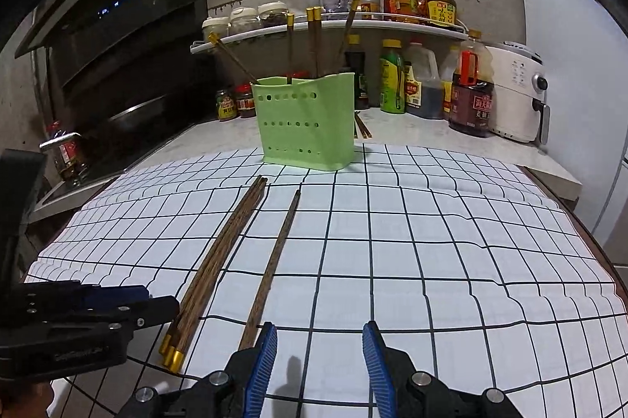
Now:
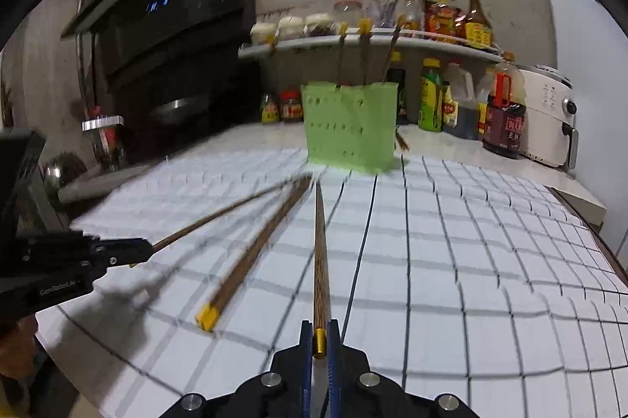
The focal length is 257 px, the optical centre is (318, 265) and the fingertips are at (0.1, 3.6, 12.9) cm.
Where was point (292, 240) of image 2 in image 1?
[248, 260]
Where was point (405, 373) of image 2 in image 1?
[371, 404]
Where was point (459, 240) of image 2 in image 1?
[427, 243]
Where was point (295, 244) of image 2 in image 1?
[251, 265]
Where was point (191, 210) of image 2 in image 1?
[149, 231]
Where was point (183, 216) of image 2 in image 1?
[141, 239]
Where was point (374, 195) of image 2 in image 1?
[334, 197]
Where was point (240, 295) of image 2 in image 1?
[199, 326]
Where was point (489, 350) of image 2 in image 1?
[460, 371]
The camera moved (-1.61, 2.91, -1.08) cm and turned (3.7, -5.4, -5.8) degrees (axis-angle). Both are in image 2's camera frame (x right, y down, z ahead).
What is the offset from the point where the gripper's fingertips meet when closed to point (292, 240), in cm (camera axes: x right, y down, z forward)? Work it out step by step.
In image 1: (248, 260)
Lens distortion: small
With the camera's turn undone = (248, 260) rotated by (-3.7, 5.4, 5.8) degrees = (273, 271)
Parallax in y = 271 − 240 = 31 px
Pixels from centre = 271 − 265 = 6 px
Depth = (focal length × move down − pixels from centre × move ahead) / parallax = (257 × 2.91 − 6 × (-1.08)) / 31 = (747.87 − (-6.48)) / 31 = 754.35 / 31 = 24.3 cm
Right of the camera = (x − centre x) × depth / focal length = (292 − 318) × 24.3 / 257 = -2.5 cm
Down from the camera = (y − centre y) × depth / focal length = (240 − 265) × 24.3 / 257 = -2.4 cm
From the fingertips = (right, down, depth) − fingertips = (-2.5, -2.4, 24.3) − (0.1, 3.6, 12.9) = (-2.6, -6.0, 11.4) cm
Between the fingers? no
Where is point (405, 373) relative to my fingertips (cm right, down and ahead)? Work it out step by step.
In image 1: (371, 404)
Lens distortion: too large to triangulate
Depth ≈ 13.1 cm
Right of the camera ≈ 4.9 cm
Down from the camera ≈ 6.2 cm
From the fingertips = (right, down, depth) − fingertips = (4.9, 6.2, 13.1) − (0.1, 3.6, 12.9) = (4.8, 2.6, 0.2) cm
Between the fingers? no
